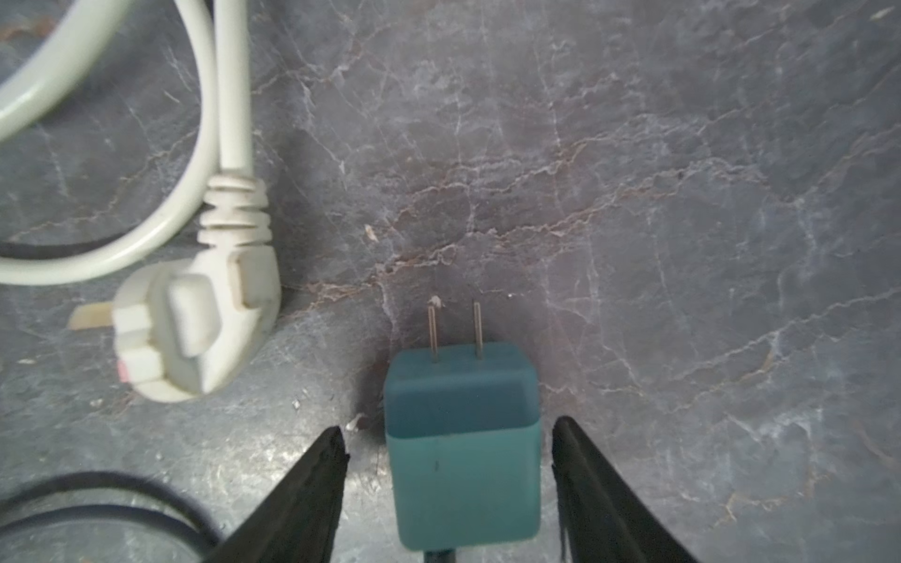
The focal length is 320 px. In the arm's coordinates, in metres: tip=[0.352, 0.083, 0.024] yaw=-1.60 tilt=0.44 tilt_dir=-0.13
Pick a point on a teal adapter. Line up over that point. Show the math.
Teal adapter: pixel (461, 393)
Spot straight below the gripper: (445, 452)
Error right in the picture ≈ 0.003 m
Error up in the picture ≈ 0.021 m
Picture right, in the arm's axes = (cos(yaw), sin(yaw)) = (cos(-1.60), sin(-1.60)) = (-0.029, -1.000)
Picture up, in the arm's axes = (-sin(yaw), cos(yaw)) = (1.000, -0.029)
Move = error right × picture right + error up × picture up = 0.003 × (-0.029, -1.000) + 0.021 × (1.000, -0.029) = (0.021, -0.004) m
New position = tip + move = (0.352, 0.083) + (0.021, -0.004) = (0.373, 0.079) m
Distance to move = √(0.021² + (-0.004)²) = 0.021 m
Lined up before moving (within 0.02 m)? 0.021 ≥ 0.02, so no
